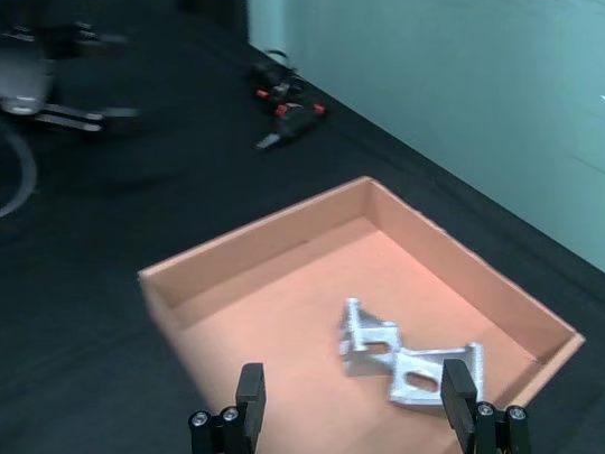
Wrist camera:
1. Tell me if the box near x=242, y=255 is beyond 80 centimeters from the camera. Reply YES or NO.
NO.
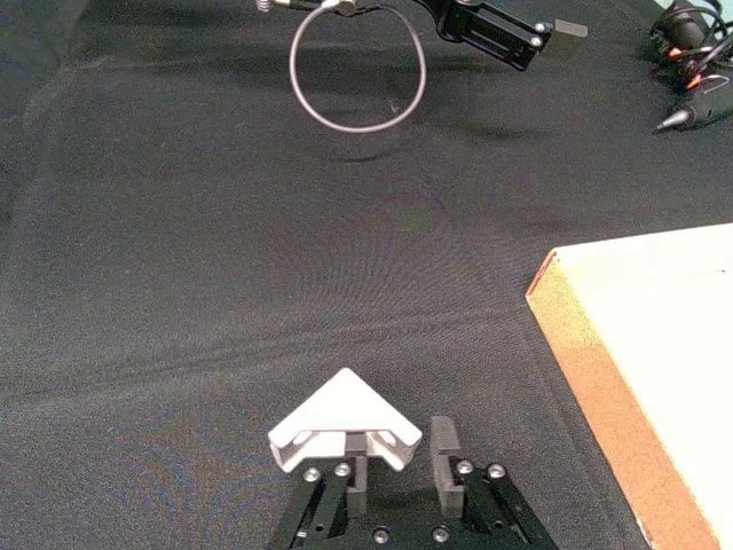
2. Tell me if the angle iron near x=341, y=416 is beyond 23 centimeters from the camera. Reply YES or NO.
NO.
